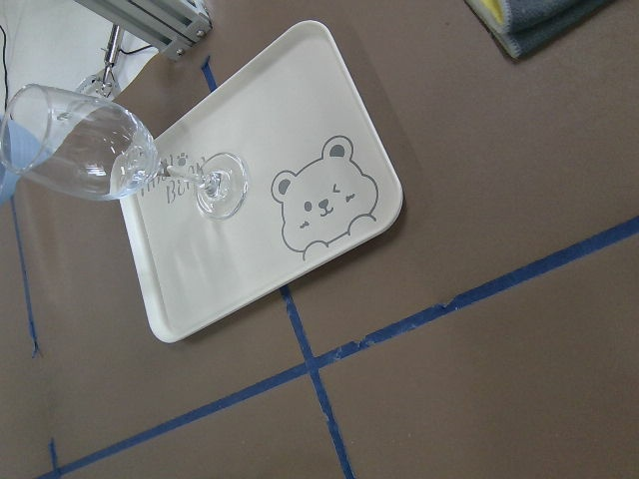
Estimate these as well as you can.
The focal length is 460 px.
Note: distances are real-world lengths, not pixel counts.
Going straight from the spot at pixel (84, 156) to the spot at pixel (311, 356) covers twenty-four centimetres.
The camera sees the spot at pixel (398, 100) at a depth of thirty-nine centimetres.
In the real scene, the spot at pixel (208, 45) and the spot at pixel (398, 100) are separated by twenty-four centimetres, point to point.
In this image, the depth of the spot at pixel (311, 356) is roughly forty-one centimetres.
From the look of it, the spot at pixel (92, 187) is thirty-four centimetres from the camera.
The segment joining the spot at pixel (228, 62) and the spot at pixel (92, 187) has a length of twenty-three centimetres.
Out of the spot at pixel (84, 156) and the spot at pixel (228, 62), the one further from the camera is the spot at pixel (228, 62).
